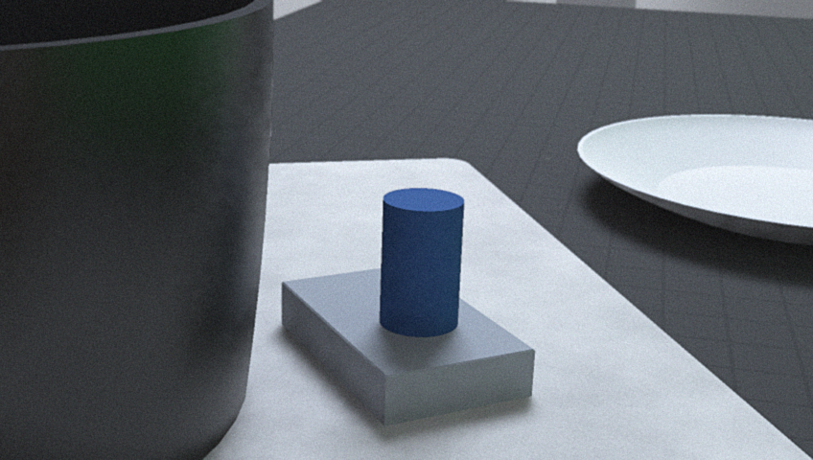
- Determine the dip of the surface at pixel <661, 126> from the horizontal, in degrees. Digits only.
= 32
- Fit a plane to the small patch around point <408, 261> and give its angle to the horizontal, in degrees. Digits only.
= 90
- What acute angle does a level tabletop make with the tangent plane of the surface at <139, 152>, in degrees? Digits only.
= 88
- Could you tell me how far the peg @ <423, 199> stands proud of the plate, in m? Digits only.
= 0.040
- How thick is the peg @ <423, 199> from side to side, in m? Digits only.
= 0.025
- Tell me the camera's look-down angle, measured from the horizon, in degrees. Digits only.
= 18
